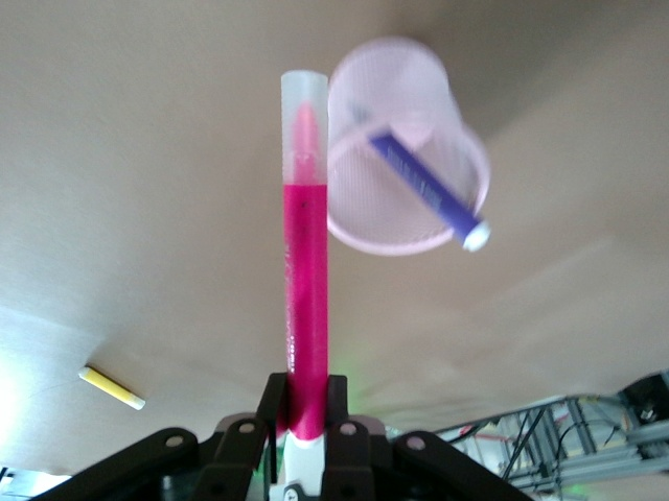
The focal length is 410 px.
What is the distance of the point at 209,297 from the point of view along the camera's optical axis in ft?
1.440

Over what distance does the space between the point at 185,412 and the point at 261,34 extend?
65.3 centimetres

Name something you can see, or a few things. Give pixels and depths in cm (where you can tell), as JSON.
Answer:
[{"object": "magenta pen", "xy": [305, 281], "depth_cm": 13.5}, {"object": "yellow pen", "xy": [111, 387], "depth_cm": 59.4}, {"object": "dark purple pen", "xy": [422, 188], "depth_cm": 19.3}, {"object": "pink holder", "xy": [402, 130]}]

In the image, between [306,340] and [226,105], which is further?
[226,105]

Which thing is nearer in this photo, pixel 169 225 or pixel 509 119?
pixel 509 119

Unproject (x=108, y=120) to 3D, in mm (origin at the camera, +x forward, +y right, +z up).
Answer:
(281, -161, 92)

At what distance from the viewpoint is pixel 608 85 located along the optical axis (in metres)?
0.260

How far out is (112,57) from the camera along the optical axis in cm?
25.0

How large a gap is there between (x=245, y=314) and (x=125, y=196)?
18.9 cm

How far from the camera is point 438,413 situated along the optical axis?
0.695m

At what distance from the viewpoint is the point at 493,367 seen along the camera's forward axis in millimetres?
563

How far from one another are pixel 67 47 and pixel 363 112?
7.63 inches

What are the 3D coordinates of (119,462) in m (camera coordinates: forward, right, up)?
(0.102, -0.055, -0.054)

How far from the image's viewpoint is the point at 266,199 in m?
0.334

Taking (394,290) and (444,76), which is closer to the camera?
(444,76)

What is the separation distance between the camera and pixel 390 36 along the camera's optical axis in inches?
9.43

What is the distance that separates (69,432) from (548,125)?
0.951 m

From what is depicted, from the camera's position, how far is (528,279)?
16.23 inches
